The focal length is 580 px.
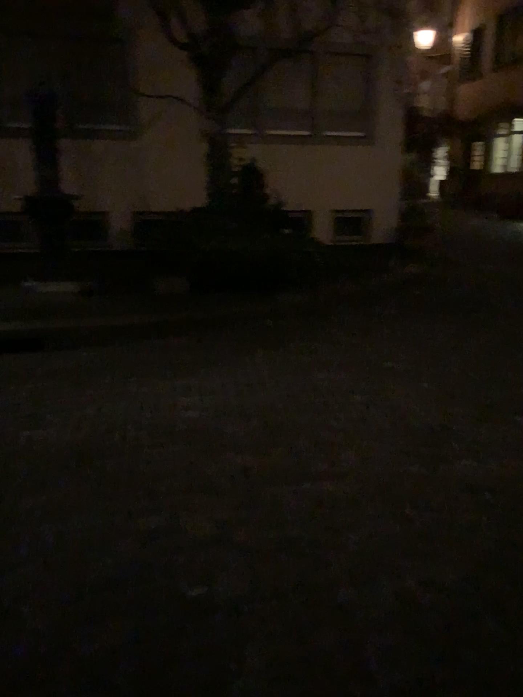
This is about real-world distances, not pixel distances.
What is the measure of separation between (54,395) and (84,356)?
0.84 meters

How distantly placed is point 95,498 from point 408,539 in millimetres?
1302

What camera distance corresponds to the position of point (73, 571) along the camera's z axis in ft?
6.61

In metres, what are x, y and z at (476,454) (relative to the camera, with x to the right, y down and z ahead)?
(1.09, 0.57, 2.91)

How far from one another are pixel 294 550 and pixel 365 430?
115 cm

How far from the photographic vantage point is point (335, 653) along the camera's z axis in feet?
5.54

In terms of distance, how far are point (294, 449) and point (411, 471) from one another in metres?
0.59

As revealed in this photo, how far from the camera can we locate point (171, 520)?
2.33 m

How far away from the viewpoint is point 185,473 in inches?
106

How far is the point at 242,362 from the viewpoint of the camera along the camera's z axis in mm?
4324

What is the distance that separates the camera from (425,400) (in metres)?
3.59

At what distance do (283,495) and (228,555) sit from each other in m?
0.47

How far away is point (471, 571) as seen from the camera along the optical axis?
6.68 ft

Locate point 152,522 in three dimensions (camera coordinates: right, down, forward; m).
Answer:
(-0.43, 0.73, 2.31)

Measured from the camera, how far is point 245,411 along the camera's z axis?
3.43m

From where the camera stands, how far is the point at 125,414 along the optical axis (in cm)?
337

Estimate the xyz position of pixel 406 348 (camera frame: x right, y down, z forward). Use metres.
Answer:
(1.17, 0.06, 4.64)
